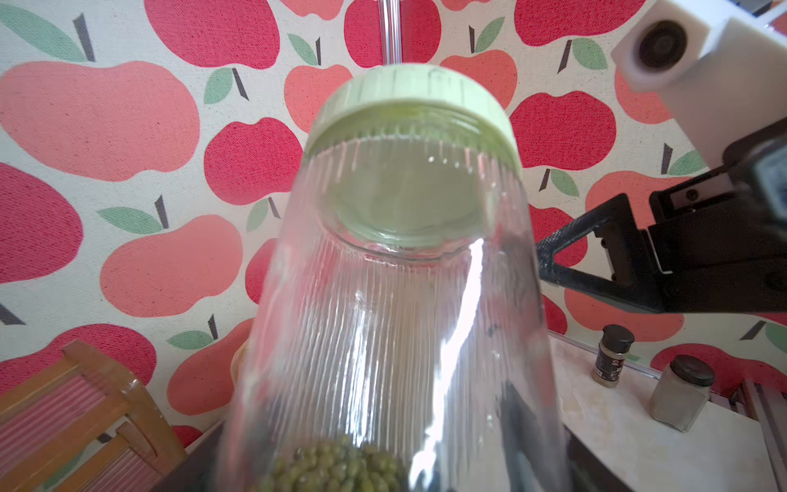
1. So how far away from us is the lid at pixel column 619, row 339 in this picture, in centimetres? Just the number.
45.4
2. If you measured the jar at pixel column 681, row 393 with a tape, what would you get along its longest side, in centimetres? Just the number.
11.0
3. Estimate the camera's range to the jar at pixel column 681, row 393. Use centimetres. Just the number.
40.1
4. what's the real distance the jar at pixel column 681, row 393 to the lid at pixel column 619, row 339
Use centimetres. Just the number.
9.1
